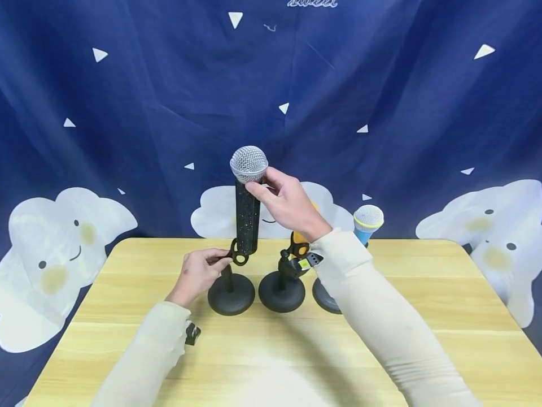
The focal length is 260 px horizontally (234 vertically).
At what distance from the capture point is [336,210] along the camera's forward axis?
0.704 m

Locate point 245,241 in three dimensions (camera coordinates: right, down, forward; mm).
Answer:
(-45, 75, 468)

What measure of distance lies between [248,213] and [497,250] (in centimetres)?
64.2

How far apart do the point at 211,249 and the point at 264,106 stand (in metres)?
0.321

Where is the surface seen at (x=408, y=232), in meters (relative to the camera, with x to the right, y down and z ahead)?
(0.388, 0.090, 0.766)

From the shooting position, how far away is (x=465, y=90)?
486mm

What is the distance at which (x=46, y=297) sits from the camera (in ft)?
1.778

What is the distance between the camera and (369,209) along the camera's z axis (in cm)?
48.2

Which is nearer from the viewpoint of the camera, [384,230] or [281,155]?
[281,155]

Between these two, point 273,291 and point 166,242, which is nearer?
point 273,291

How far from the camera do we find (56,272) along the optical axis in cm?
56.6

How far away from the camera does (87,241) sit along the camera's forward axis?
668 mm

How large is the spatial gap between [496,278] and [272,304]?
55.0 centimetres

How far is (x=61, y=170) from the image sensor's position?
0.586 m

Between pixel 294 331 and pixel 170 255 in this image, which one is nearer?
pixel 294 331

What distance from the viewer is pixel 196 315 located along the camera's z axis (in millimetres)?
603

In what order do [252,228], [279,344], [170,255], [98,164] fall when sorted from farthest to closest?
[170,255], [98,164], [279,344], [252,228]

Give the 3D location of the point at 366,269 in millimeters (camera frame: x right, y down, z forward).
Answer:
(119, 93, 337)

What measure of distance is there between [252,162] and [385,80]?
30.7cm

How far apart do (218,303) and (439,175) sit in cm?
60.8

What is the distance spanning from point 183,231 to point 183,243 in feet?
0.135

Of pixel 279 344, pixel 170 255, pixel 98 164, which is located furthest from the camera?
pixel 170 255

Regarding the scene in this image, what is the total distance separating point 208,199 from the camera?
0.697 meters
